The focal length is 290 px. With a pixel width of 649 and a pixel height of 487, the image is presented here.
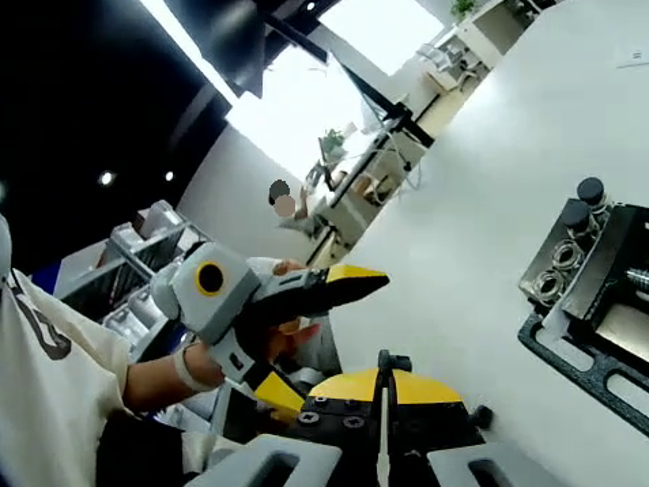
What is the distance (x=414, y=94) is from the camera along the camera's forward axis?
3.808 meters

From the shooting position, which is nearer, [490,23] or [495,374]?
[495,374]

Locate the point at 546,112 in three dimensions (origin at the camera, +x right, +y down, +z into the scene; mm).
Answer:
(301, -186, 283)

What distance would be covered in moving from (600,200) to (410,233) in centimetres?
34.9

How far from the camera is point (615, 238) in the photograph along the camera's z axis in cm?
10.0

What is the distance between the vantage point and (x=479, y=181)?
354 mm

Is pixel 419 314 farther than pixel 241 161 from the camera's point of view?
No

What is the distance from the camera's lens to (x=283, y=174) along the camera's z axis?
3.928 meters

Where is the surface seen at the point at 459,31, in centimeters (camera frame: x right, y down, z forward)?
(154.6, -266.6, 259.4)

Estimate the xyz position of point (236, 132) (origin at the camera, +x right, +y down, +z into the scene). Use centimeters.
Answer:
(-128.9, -151.3, 371.3)

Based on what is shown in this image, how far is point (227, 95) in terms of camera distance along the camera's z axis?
2.921 m

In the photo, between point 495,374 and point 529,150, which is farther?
point 529,150

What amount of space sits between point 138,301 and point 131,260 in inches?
11.08

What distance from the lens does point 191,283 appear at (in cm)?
22.1

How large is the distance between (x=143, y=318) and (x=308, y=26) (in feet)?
13.226

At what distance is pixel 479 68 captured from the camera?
3.108 metres

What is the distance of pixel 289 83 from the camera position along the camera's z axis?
3.515 m

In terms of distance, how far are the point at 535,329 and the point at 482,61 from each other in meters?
4.307

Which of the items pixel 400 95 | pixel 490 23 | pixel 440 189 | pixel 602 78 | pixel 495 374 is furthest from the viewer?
pixel 400 95

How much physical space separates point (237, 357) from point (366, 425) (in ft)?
0.549

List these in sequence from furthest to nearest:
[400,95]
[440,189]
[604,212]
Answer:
[400,95]
[440,189]
[604,212]

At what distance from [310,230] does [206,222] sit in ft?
5.521

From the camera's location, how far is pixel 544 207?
215 mm
